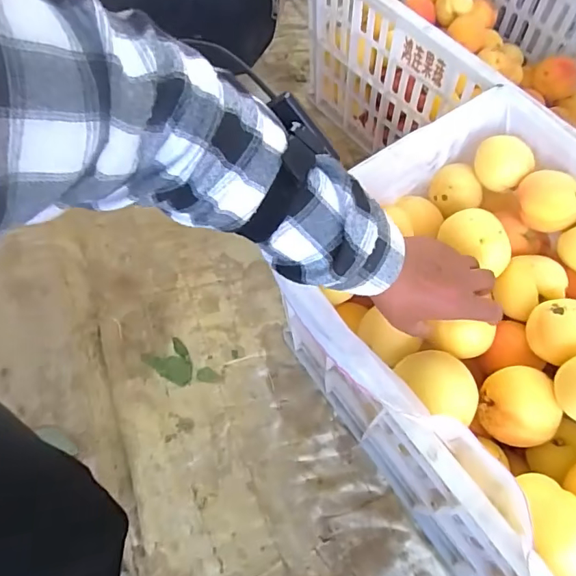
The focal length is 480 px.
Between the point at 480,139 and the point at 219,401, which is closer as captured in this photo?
the point at 480,139

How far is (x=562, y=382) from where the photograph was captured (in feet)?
1.367

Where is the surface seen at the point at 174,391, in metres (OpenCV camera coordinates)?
(-0.156, 0.143, 0.714)

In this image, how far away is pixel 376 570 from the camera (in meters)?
0.609

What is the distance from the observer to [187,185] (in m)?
0.296

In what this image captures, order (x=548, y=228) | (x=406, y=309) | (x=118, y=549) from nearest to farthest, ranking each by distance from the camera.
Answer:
(x=118, y=549), (x=406, y=309), (x=548, y=228)

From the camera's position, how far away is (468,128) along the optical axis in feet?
1.747

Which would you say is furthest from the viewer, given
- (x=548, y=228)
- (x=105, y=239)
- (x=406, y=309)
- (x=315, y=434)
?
(x=105, y=239)

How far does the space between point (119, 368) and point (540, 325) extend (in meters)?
0.561

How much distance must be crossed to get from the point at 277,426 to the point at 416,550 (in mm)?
230

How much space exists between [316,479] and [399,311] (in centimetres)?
33.9

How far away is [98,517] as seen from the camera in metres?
0.336

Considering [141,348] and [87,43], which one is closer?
[87,43]

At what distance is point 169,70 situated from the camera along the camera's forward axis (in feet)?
0.840

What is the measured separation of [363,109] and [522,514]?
0.658 meters

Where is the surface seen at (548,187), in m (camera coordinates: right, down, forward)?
(0.275, -0.106, 0.478)

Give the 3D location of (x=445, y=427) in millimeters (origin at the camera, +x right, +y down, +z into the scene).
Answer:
(125, 109, 379)

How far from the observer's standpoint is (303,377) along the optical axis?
709mm

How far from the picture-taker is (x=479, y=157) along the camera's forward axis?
538 mm

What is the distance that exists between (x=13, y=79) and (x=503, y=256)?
0.442m

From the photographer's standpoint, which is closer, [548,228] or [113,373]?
[548,228]

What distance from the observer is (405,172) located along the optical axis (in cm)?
52.2

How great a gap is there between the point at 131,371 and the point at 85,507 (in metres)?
0.398
